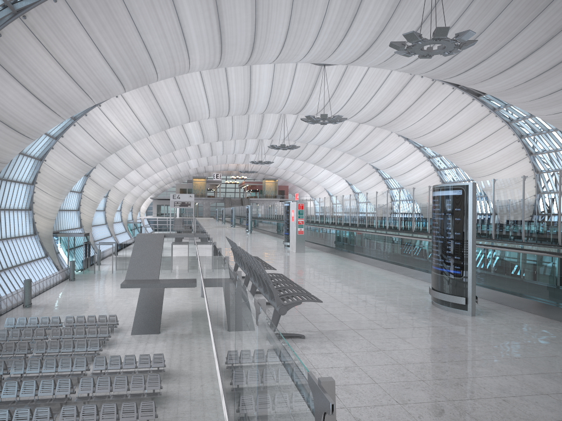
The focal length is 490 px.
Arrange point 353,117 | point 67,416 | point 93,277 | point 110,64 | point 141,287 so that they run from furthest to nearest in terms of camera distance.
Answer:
point 353,117
point 93,277
point 110,64
point 141,287
point 67,416

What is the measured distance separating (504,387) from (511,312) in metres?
3.47

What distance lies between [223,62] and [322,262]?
21.2 m

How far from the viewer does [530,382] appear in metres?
4.16

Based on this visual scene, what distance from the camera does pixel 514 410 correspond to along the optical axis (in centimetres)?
356

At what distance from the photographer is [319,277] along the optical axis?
1083cm

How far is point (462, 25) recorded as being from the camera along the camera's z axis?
2848 centimetres

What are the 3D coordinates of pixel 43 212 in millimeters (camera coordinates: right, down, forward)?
(-21519, 174, 44022)

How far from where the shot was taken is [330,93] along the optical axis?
4605 centimetres

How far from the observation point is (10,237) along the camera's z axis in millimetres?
37583

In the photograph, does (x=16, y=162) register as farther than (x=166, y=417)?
Yes

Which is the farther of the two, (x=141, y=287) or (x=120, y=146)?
(x=120, y=146)

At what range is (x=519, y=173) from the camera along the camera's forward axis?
50.6 metres

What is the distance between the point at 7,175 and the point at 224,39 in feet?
65.9

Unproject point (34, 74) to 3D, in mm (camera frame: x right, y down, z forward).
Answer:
(-12425, -6869, 24513)

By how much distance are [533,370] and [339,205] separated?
1717cm

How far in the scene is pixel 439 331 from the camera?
19.4 feet

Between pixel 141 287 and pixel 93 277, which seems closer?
pixel 141 287

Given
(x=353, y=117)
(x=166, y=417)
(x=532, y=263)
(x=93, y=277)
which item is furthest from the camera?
(x=353, y=117)

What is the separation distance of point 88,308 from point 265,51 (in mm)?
20161

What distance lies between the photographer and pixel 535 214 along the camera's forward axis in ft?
30.6

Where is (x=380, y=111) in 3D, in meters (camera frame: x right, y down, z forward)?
(9.95, -9.95, 48.63)

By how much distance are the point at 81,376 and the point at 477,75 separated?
101 feet
